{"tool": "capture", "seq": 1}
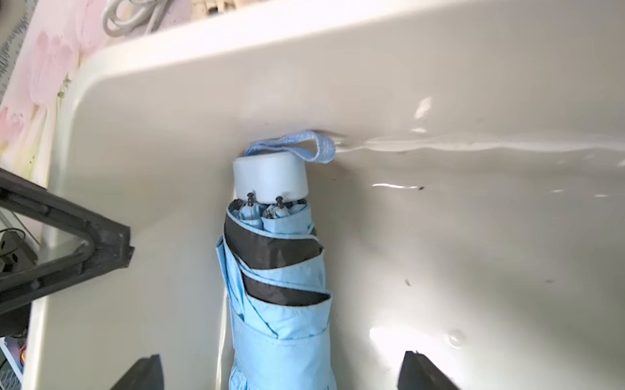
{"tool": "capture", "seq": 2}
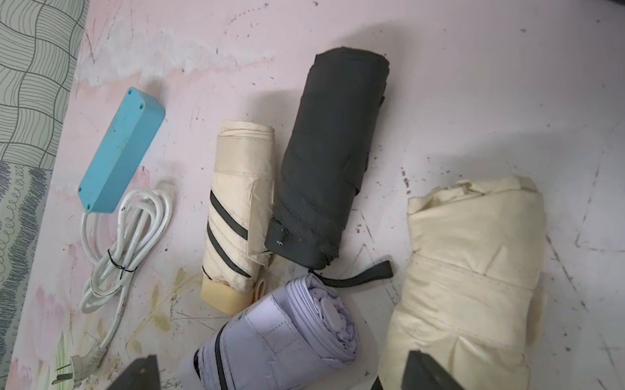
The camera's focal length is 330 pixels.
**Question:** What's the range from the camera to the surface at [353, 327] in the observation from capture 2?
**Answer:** roughly 253 mm

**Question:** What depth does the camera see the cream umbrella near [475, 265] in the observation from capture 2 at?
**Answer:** roughly 178 mm

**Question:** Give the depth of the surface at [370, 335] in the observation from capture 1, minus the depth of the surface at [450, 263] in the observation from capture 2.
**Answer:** 33 mm

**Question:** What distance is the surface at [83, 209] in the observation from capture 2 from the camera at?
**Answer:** roughly 463 mm

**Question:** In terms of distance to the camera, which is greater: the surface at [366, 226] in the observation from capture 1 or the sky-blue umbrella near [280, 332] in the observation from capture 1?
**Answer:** the surface at [366, 226] in the observation from capture 1

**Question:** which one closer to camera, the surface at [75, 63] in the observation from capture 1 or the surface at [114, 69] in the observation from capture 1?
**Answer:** the surface at [114, 69] in the observation from capture 1

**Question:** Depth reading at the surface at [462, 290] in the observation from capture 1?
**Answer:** roughly 201 mm

